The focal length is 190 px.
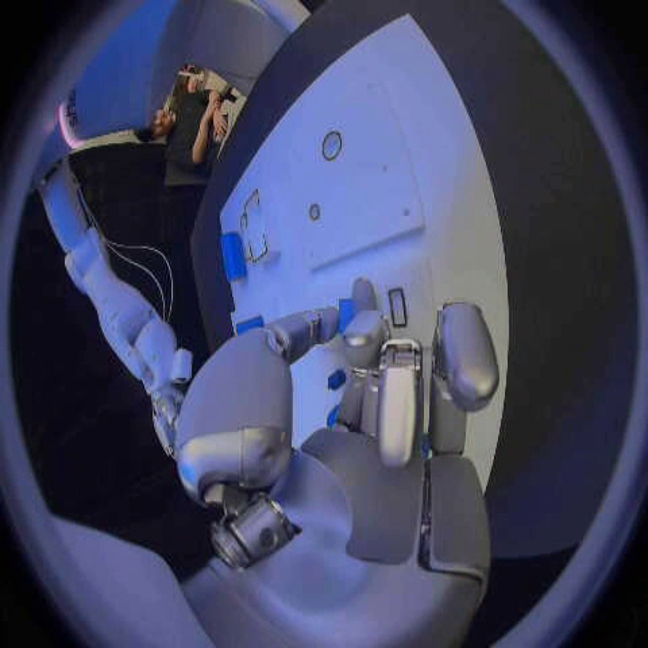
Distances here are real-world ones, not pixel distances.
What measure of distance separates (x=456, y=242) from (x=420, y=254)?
0.026 metres

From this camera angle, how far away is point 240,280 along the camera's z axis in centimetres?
28.8

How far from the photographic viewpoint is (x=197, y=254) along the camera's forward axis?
482mm

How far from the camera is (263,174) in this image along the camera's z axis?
7.84 inches

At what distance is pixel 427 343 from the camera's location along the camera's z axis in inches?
4.67

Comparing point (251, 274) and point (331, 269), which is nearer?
point (331, 269)

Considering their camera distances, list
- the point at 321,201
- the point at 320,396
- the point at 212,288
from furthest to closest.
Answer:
the point at 212,288 → the point at 320,396 → the point at 321,201

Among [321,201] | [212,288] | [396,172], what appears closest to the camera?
[396,172]

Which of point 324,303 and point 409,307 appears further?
point 324,303

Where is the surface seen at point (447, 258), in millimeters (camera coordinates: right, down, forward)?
(79, -35, 101)

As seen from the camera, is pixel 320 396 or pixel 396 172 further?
pixel 320 396

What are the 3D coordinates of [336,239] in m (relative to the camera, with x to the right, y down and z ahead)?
(0.008, -0.058, 0.149)

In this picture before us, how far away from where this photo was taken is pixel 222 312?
0.395 meters

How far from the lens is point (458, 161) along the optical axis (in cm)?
8.1

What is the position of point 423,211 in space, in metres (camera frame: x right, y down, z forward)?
(0.065, -0.061, 0.104)

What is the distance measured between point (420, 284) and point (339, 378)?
0.104m

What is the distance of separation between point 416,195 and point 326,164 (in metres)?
0.083

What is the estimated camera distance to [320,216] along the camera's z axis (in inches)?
6.08

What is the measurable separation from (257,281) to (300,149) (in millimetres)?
156

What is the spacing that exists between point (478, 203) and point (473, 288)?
4.4 centimetres

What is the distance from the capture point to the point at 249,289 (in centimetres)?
27.3

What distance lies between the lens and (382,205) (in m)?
0.118

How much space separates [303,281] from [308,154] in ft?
0.346
